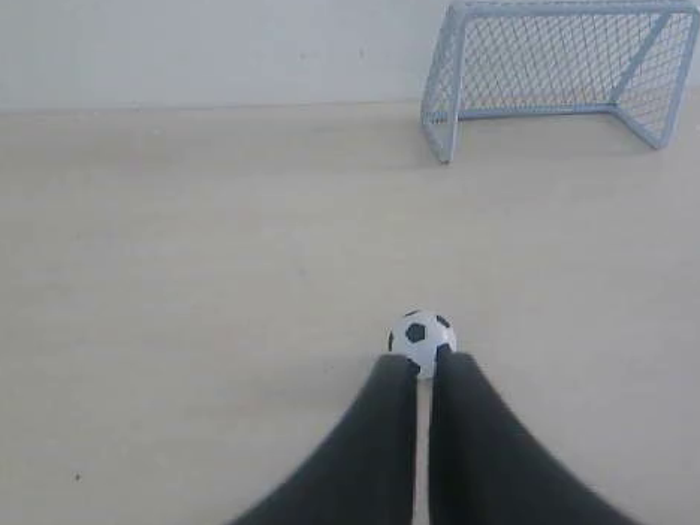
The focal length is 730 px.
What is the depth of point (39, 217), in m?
0.489
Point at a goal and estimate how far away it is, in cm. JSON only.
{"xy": [566, 62], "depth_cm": 66.1}
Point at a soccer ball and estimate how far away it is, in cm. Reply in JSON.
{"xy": [422, 341], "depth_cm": 36.6}
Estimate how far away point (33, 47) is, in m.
0.586
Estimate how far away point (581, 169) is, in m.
0.589
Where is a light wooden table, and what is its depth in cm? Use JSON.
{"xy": [130, 295], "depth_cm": 42.6}
